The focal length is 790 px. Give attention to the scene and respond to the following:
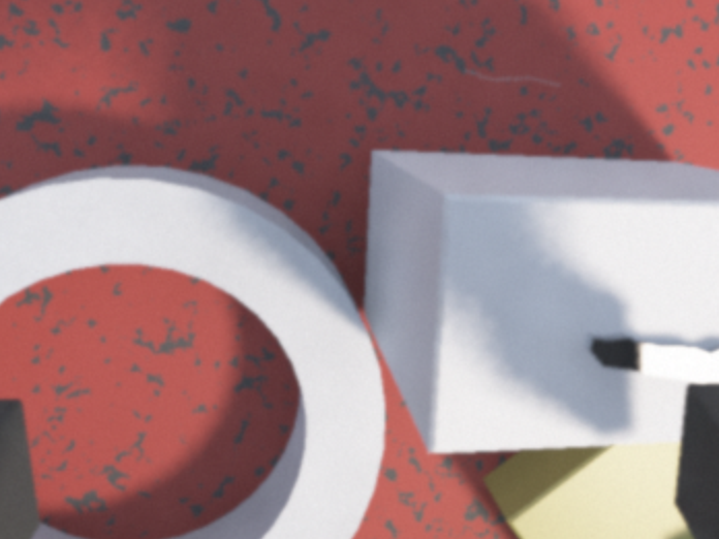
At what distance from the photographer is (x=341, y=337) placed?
17.4 centimetres

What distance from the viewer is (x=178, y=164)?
185mm

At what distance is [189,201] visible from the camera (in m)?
0.163

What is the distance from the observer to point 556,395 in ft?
0.414

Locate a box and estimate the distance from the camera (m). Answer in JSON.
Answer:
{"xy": [585, 265], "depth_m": 0.122}

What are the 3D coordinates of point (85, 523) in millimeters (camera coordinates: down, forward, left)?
(60, 202, 65)

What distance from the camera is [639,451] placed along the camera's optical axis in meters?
0.193

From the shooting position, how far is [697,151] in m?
0.201

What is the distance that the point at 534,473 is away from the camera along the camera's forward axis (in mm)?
201

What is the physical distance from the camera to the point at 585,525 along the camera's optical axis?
0.643 ft

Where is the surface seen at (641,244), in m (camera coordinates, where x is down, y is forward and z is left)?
(-0.004, 0.122, -0.045)
